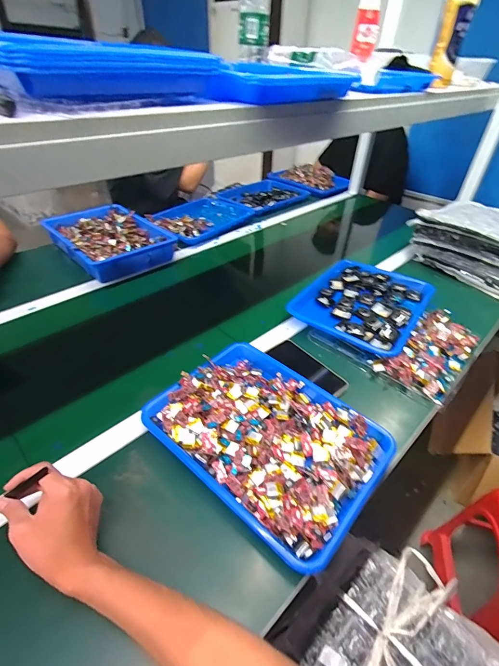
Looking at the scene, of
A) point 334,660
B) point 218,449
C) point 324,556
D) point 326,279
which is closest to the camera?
point 324,556

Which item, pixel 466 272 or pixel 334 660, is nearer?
pixel 334 660

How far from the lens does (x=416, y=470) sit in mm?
1248

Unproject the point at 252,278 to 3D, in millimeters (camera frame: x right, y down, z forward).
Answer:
(19, -333, 2141)

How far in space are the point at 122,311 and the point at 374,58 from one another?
101.8cm

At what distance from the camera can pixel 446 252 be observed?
94.7 cm

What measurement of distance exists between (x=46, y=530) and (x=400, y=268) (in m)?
0.989

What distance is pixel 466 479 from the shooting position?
1.198 meters

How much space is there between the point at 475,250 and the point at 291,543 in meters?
0.859

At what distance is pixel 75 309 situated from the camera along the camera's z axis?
30.84 inches

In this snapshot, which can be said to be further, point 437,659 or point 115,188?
point 115,188

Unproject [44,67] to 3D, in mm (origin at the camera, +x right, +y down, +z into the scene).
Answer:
(-181, -233, 306)

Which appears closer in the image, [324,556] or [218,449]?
[324,556]

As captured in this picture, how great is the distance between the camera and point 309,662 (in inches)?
22.20

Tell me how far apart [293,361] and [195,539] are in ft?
2.178

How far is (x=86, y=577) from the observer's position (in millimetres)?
341

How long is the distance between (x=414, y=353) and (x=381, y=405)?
0.434 feet

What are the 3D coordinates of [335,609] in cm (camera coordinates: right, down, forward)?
(15.2, 48.8, 61.4)

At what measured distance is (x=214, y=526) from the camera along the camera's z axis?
0.433m

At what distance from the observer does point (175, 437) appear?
1.683 ft

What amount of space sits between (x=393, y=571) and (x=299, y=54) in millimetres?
977

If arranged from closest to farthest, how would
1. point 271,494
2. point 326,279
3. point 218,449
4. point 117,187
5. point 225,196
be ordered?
point 271,494
point 218,449
point 326,279
point 117,187
point 225,196

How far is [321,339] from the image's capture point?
28.60 inches
